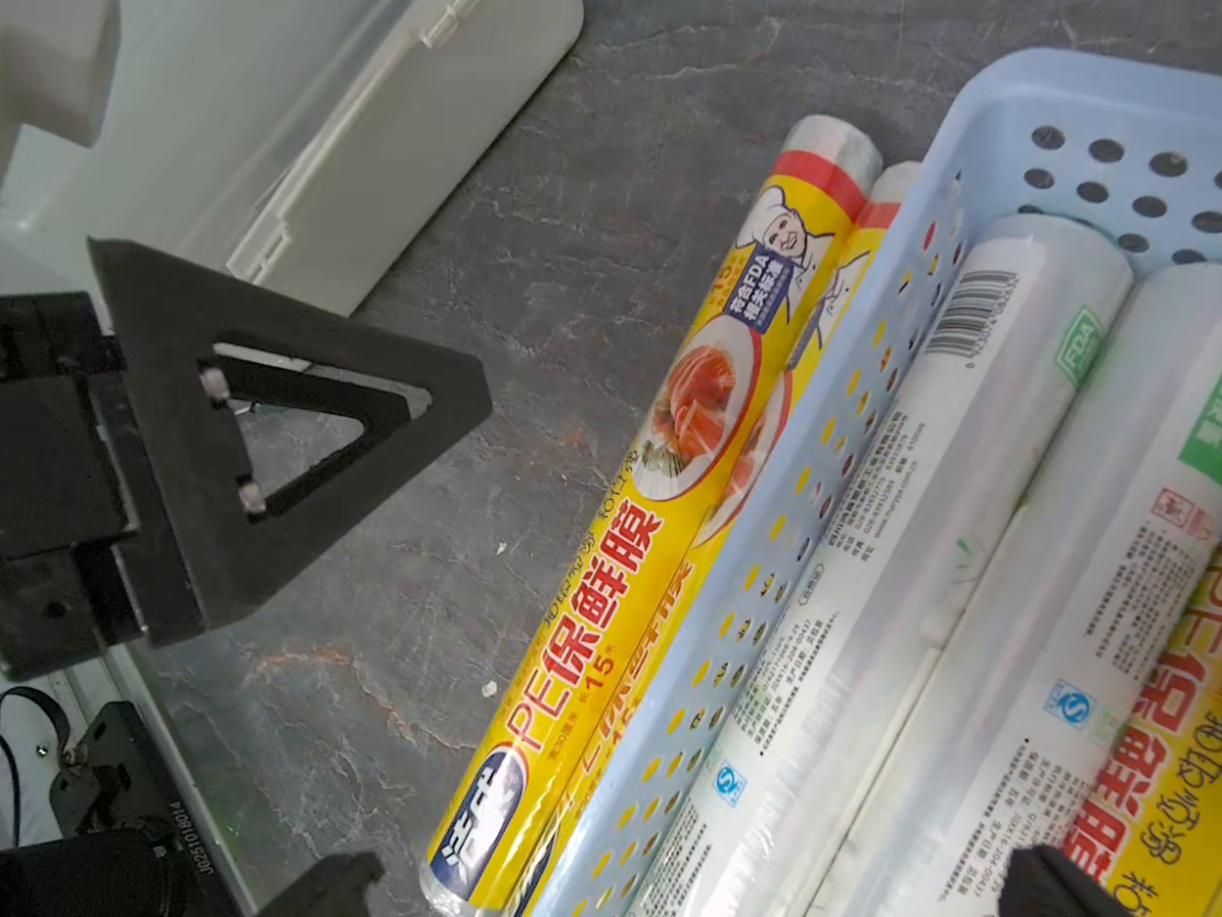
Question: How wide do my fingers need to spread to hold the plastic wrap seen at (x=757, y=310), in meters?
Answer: Looks like 0.038 m.

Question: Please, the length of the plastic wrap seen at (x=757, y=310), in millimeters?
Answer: Best guess, 303 mm.

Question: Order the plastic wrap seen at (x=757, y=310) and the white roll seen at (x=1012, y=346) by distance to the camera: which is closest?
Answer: The white roll.

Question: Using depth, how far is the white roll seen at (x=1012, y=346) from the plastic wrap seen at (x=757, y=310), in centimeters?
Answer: 8.6 cm

